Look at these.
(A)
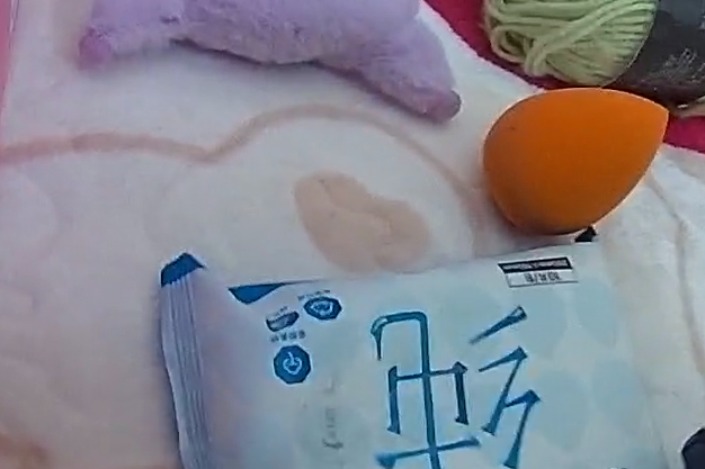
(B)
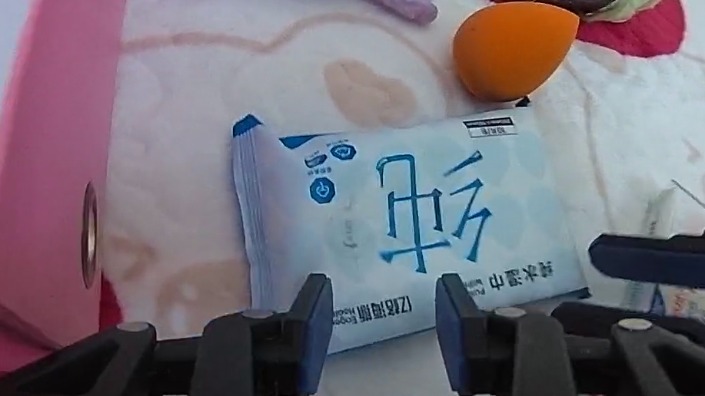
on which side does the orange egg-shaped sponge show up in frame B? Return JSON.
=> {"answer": "right"}
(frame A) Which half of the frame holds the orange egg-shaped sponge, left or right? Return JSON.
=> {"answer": "right"}
